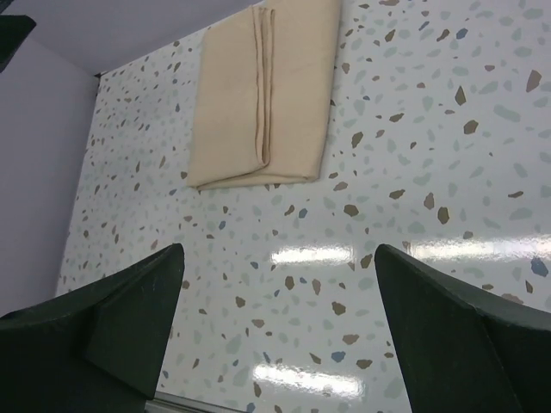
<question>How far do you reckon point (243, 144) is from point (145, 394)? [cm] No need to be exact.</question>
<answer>47 centimeters</answer>
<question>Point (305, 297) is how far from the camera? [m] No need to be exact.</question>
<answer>0.45 meters</answer>
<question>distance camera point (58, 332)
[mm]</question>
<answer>66 millimeters</answer>
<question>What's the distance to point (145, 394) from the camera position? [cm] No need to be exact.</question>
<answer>11 centimeters</answer>
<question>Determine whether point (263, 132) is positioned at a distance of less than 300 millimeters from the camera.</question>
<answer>no</answer>
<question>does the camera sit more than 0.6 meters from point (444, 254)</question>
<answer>no</answer>
